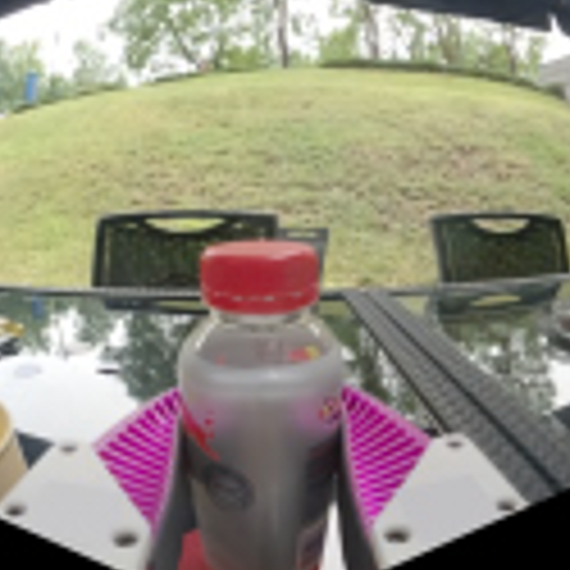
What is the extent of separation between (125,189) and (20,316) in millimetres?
3127

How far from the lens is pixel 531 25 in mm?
1481

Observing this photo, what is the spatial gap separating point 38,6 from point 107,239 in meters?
1.509

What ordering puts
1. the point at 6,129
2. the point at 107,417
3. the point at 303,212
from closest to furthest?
the point at 107,417
the point at 303,212
the point at 6,129

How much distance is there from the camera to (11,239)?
292.4cm

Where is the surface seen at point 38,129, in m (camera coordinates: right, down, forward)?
(-3.098, -1.870, 4.049)

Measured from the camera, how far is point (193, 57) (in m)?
4.462

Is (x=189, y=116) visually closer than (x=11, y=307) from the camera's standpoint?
No

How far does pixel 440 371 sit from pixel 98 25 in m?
5.880

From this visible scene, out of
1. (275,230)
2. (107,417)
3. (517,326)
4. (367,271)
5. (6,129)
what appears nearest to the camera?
(107,417)

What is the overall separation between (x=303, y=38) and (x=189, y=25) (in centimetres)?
153.0

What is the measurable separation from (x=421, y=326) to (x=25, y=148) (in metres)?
4.899

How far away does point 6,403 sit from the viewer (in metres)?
0.313

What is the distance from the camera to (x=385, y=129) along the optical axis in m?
3.943

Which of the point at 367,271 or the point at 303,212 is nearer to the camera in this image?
the point at 367,271

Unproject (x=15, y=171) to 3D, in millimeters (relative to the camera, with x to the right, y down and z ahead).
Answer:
(-2977, -1175, 3558)

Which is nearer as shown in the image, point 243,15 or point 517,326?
point 517,326

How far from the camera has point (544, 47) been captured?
13.333 feet

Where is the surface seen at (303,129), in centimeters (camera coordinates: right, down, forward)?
(20.9, -160.3, 394.2)

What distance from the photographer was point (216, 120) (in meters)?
4.052

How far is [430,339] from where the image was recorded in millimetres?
515

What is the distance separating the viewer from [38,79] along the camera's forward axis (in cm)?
434.2

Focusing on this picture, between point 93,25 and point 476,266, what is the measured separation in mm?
5692
